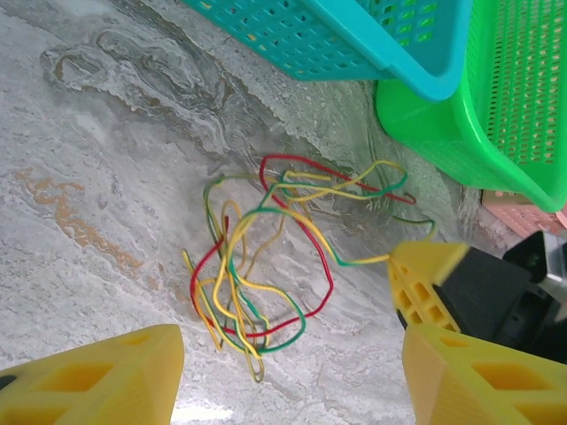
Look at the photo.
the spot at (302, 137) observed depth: 10.4 inches
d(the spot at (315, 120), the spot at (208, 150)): 3.8 inches
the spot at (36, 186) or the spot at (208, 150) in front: the spot at (36, 186)
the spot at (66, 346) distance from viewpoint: 6.6 inches
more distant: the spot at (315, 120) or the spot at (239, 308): the spot at (315, 120)
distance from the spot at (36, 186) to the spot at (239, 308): 5.2 inches
